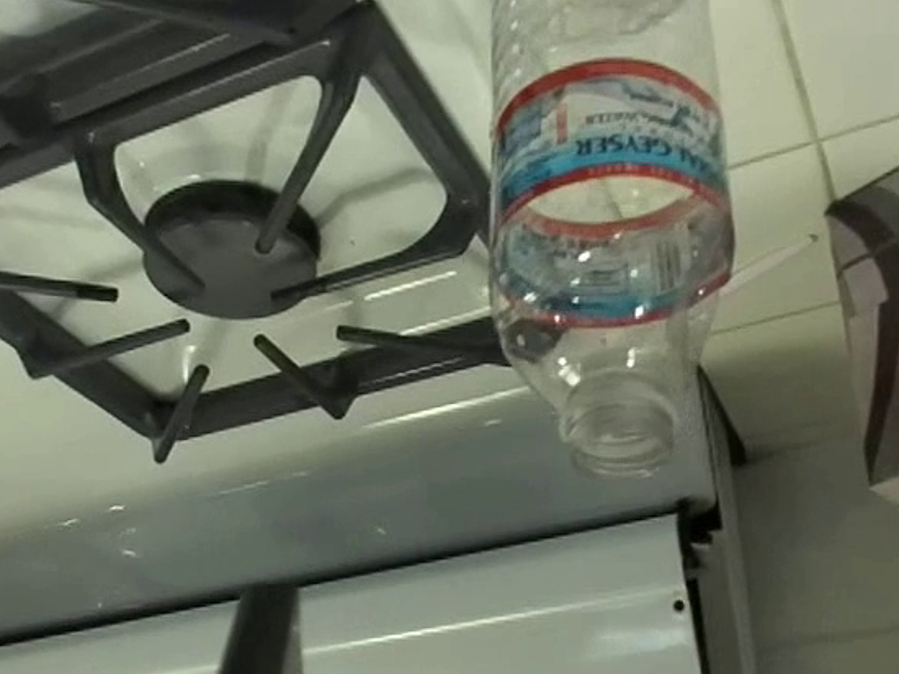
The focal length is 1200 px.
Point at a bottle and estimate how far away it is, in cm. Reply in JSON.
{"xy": [612, 198], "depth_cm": 29.0}
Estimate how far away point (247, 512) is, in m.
0.72
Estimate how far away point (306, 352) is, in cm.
60.7
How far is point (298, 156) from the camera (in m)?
0.45
